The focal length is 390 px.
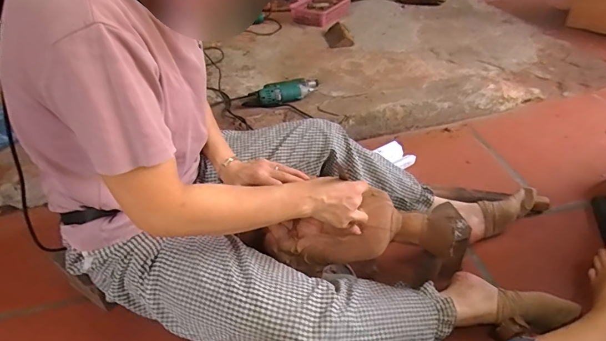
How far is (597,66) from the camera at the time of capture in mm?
1437

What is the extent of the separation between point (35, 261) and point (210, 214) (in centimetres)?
72.3

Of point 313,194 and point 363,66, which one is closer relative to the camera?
point 313,194

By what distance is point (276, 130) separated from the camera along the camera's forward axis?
897mm

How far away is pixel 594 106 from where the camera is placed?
1231mm

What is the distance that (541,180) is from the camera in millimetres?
1041

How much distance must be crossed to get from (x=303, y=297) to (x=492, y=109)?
98.0 centimetres

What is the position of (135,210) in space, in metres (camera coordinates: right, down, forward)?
(-0.222, 0.053, 0.517)

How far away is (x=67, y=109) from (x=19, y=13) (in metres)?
0.120

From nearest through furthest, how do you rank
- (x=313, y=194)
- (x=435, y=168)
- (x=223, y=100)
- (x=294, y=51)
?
(x=313, y=194) → (x=435, y=168) → (x=223, y=100) → (x=294, y=51)

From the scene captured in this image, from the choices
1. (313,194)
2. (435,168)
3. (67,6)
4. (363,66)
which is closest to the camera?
(67,6)

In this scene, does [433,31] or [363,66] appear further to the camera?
[433,31]

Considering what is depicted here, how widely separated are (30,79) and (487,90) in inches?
46.29

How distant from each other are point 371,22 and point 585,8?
88.5 cm

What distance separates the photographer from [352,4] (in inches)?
76.77

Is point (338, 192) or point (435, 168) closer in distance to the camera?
point (338, 192)

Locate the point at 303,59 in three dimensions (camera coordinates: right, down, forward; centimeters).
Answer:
(0.3, -44.4, 156.1)

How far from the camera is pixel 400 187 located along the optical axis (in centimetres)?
88.8

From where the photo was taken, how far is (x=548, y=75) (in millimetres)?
1413

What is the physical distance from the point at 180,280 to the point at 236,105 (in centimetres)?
74.5

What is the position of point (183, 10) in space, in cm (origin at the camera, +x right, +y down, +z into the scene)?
(-18.0, -24.1, 58.8)

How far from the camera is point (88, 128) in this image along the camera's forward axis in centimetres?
47.4

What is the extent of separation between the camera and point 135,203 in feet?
1.668
